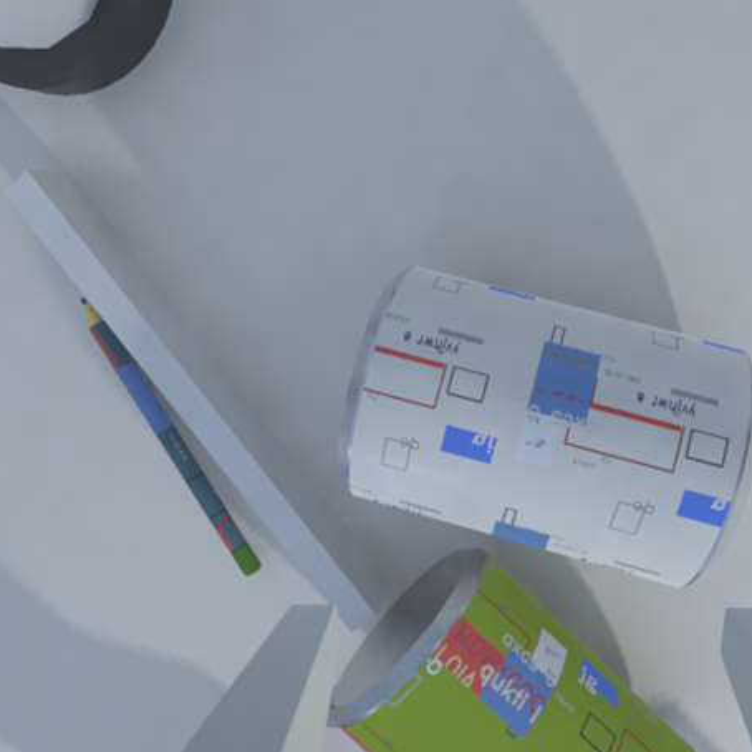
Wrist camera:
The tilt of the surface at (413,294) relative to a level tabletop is 60°.
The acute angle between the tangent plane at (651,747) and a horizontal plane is 72°.
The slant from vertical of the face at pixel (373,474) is 60°.
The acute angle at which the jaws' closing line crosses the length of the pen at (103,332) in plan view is 60°.
